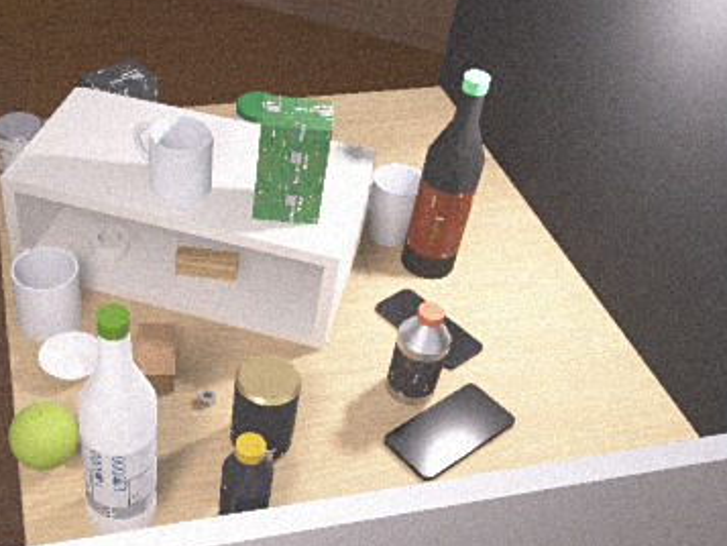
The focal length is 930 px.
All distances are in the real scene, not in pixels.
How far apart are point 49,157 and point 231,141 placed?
24.6 centimetres

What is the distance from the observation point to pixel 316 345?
3.976ft

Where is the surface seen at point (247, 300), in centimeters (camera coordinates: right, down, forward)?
(-15.7, 3.7, 123.7)

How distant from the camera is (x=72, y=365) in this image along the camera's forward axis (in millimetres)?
1118

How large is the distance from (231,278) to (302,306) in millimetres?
106

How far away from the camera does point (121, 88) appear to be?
134.1 cm

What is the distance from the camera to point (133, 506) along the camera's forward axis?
920 mm

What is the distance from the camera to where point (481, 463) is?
111.7 centimetres

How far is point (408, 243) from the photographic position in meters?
1.340

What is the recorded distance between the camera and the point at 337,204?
1.192 meters

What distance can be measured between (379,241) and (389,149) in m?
0.253

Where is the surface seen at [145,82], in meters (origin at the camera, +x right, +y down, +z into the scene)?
(-0.326, -0.286, 1.366)

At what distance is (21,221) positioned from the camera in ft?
3.896

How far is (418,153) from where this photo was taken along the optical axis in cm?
158.9

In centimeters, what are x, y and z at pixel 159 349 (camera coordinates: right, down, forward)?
(-25.2, 9.4, 112.4)
